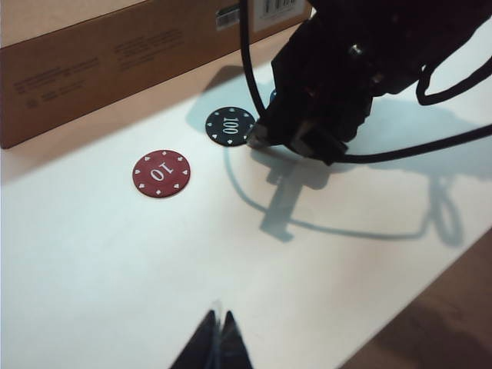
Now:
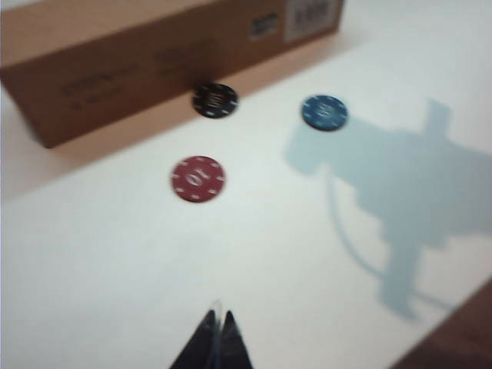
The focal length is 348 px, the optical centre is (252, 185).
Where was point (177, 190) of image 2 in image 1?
[140, 186]
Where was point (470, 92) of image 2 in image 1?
[442, 77]
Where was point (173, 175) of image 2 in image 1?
[135, 171]
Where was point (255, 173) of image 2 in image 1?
[221, 166]
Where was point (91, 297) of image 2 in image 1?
[49, 298]
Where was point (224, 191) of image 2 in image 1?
[189, 184]
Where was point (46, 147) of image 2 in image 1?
[3, 147]
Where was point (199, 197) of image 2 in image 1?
[163, 192]
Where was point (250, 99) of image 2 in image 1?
[217, 90]
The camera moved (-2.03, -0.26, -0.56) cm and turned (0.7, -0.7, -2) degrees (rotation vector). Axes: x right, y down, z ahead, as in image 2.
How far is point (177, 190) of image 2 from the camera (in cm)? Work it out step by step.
In image 1: (140, 186)
Lens distortion: small
Corrected for the turn = (140, 186) rotated by (-0.7, 0.7, 2) degrees = (145, 186)
Shift in x = 145 - 177 = -32 px
Pixels from centre = 145 - 252 = -107 px
Depth = (focal length * move right - pixels from centre * move ahead) / shift = (348 * (-2.03) - (-107) * (-0.56)) / (-32) = (-706.44 - 59.92) / (-32) = -766.36 / (-32) = 23.9 cm
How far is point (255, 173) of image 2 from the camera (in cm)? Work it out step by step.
In image 1: (221, 166)
Lens distortion: small
Corrected for the turn = (221, 166) rotated by (-0.7, 0.7, 2) degrees = (226, 169)
Shift in x = 226 - 255 = -29 px
Pixels from centre = 226 - 252 = -26 px
Depth = (focal length * move right - pixels from centre * move ahead) / shift = (348 * (-2.03) - (-26) * (-0.56)) / (-29) = (-706.44 - 14.56) / (-29) = -721 / (-29) = 24.9 cm
